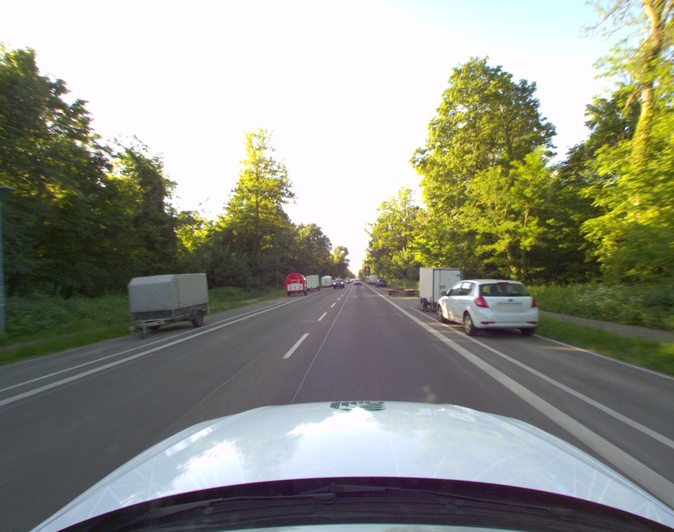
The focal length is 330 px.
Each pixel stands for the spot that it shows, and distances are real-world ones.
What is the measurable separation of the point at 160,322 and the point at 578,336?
40.6ft

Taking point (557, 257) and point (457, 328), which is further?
point (557, 257)

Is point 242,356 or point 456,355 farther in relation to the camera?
point 242,356

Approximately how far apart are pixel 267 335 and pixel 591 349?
25.8 ft

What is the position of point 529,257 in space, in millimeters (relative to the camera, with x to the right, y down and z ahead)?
(17479, -784, 29146)

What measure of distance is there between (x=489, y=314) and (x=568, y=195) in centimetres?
2397

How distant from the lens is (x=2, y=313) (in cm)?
1215

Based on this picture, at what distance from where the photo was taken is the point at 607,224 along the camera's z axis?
16.3m

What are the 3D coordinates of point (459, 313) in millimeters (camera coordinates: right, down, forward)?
(3514, 1344, 9231)

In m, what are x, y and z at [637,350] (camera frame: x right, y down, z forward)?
(6.41, 1.79, 6.70)

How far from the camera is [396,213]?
72.5m

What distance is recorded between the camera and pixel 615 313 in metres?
10.6

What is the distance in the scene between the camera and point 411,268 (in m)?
54.2

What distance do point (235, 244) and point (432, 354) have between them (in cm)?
4732

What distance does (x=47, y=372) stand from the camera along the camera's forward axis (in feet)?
21.8

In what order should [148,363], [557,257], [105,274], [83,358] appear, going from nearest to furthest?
[148,363] → [83,358] → [105,274] → [557,257]

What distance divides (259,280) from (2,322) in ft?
102

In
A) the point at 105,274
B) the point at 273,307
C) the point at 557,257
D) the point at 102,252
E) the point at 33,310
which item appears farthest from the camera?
the point at 557,257

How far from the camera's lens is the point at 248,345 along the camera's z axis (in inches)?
321

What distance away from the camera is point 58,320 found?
14.1m

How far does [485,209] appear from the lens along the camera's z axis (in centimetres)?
2815

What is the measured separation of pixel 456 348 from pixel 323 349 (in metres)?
2.88

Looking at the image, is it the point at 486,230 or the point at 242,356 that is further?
the point at 486,230
